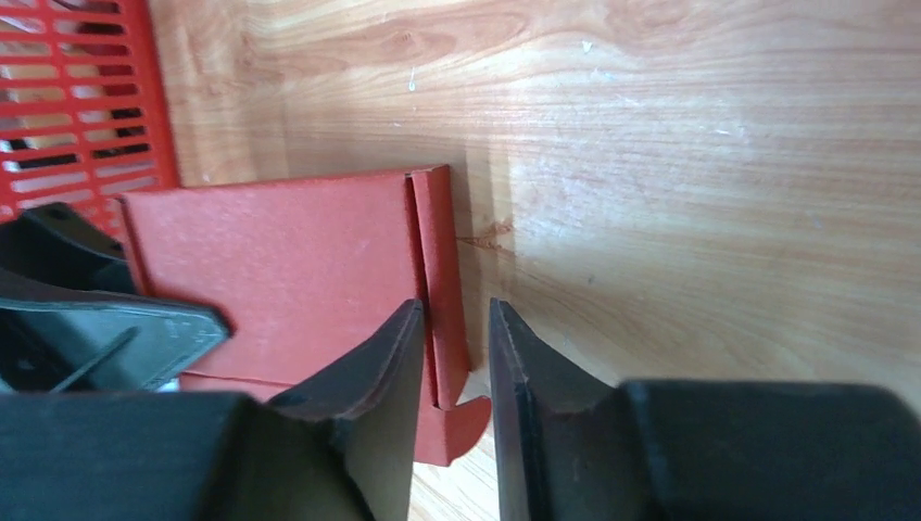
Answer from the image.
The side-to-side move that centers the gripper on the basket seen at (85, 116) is 28 centimetres to the left.
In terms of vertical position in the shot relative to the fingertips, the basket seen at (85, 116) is further up.
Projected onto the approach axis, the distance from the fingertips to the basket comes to 23 centimetres.
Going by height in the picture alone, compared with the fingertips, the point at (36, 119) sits higher.
